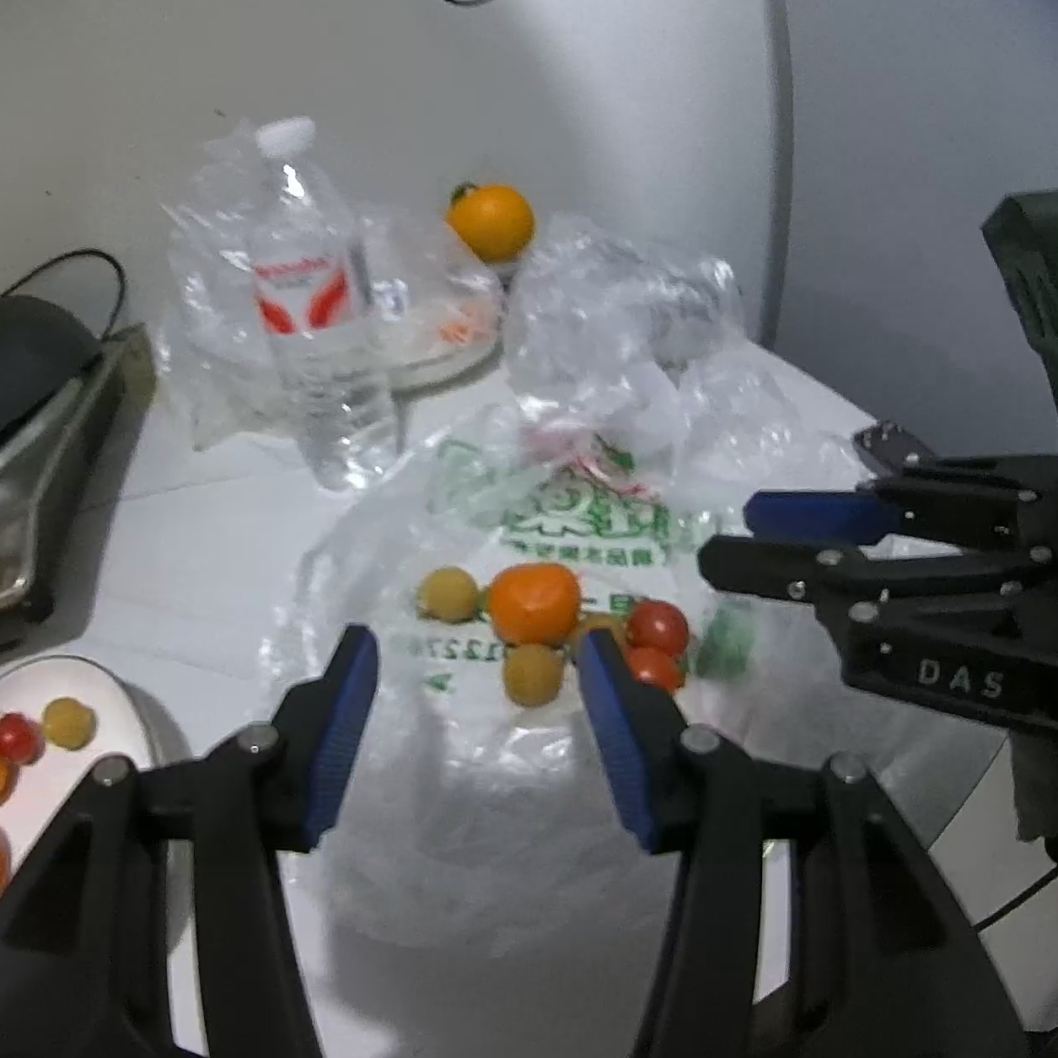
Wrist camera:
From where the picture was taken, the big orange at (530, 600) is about 8 inches away.
